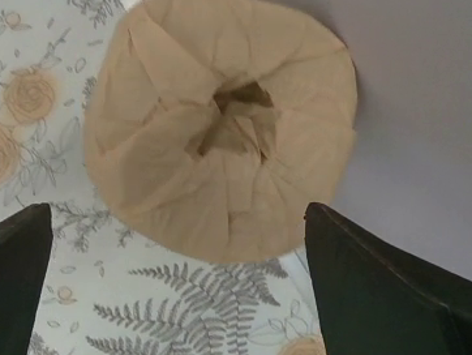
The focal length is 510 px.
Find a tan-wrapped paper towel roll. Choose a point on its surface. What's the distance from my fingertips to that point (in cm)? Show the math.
Where the fingertips would meet: pixel (176, 215), depth: about 14.9 cm
Tan-wrapped paper towel roll: pixel (221, 116), depth: about 19.6 cm
Forward = object depth - fingertip depth = 19.6 - 14.9 = 4.7 cm
Right of the fingertips: about 1.6 cm
Down from the fingertips: about -3.2 cm
Total distance = sqrt(forward^2 + right^2 + down^2) = sqrt(4.7^2 + 1.6^2 + (-3.2)^2) = 5.9 cm
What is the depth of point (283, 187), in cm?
19.8
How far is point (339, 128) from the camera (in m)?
0.202
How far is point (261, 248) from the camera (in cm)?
20.0
